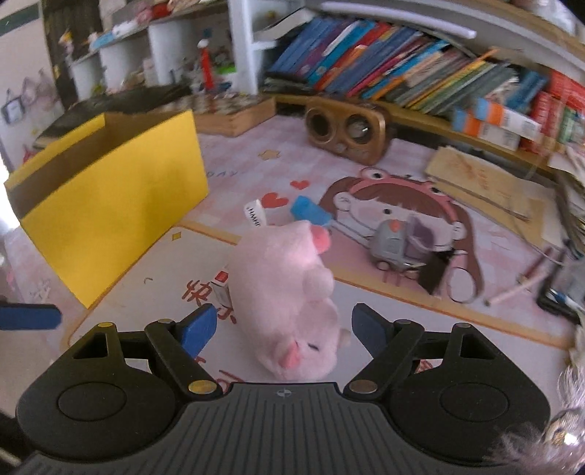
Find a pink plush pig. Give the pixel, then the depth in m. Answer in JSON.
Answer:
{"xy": [288, 296], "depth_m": 0.161}

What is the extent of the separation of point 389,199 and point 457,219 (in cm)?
9.5

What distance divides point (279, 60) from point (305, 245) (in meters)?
0.59

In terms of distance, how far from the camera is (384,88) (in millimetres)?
493

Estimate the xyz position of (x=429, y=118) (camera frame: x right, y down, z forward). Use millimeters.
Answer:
(304, -256, 461)

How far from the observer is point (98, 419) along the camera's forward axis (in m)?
0.04

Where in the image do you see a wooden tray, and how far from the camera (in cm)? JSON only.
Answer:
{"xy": [233, 113], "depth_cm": 46.6}

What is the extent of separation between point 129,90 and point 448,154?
100.7 centimetres

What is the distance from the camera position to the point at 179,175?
11.49 inches

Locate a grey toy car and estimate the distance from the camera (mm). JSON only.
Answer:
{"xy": [393, 244], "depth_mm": 227}

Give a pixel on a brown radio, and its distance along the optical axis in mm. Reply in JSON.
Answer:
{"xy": [347, 128], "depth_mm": 365}

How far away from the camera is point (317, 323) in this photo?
0.16 m

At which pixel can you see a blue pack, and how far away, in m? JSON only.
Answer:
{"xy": [310, 211], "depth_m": 0.270}

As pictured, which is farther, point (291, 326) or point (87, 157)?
point (87, 157)

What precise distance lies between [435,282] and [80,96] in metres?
1.70

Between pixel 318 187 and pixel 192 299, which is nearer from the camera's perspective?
pixel 192 299

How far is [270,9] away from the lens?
0.53 m

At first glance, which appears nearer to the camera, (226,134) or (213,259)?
(213,259)

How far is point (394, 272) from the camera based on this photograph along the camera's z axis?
0.24 m

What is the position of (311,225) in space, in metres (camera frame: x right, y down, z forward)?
(0.019, -0.011, 0.180)

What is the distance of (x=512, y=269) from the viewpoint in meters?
0.23

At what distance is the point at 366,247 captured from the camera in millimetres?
269
